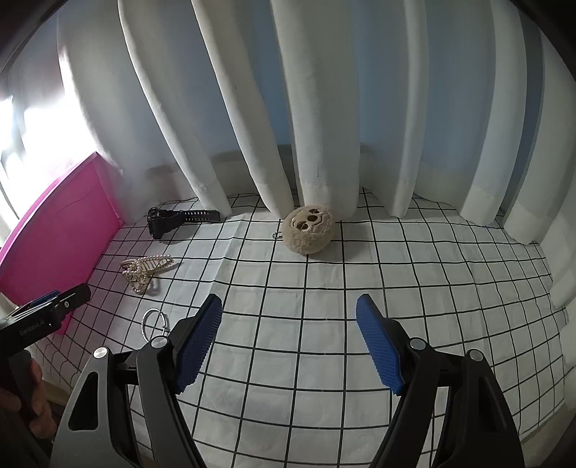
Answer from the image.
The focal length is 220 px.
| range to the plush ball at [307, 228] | 27 centimetres |
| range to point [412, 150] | 23 centimetres |
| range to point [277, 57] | 23 centimetres |
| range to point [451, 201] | 31 centimetres |
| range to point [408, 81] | 18 centimetres |
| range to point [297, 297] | 25 centimetres |
